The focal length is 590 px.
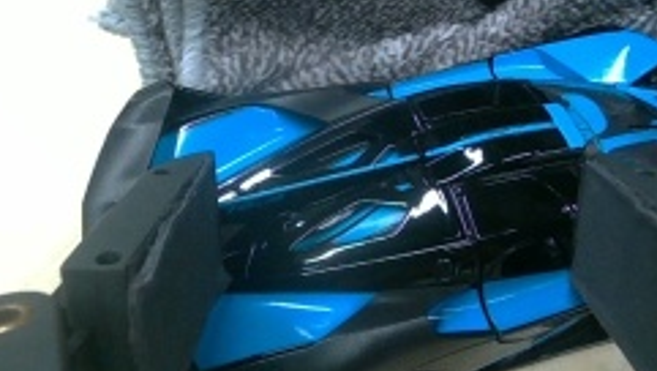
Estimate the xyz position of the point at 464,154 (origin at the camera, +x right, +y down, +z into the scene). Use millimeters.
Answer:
(27, -6, 115)

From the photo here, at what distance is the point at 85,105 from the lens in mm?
167

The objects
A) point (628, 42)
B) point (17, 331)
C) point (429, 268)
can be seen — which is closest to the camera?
point (17, 331)

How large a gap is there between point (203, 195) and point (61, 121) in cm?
9.8

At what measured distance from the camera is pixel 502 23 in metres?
0.146

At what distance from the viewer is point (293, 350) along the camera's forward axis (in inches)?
3.87

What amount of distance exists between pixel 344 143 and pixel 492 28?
0.185 ft

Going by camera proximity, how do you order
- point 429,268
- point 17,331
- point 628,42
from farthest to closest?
point 628,42, point 429,268, point 17,331

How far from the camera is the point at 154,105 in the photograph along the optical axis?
0.115 meters

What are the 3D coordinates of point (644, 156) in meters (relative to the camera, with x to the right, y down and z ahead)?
(0.058, -0.005, 0.106)

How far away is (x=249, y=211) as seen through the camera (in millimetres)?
103

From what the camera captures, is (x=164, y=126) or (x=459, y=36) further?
(x=459, y=36)

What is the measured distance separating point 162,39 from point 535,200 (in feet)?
0.304

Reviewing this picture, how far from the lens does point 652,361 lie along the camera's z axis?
0.239ft

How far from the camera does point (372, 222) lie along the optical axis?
10.8 cm

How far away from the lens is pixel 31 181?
0.500 ft

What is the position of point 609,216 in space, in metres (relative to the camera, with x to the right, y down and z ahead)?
(0.039, 0.004, 0.082)

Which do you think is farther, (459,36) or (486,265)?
(459,36)

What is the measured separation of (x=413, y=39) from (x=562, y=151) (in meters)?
0.052

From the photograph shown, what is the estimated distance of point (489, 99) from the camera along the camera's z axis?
0.125 m

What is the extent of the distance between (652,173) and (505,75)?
0.055 meters

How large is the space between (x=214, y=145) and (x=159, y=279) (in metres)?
0.048

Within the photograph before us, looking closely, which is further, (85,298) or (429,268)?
(429,268)
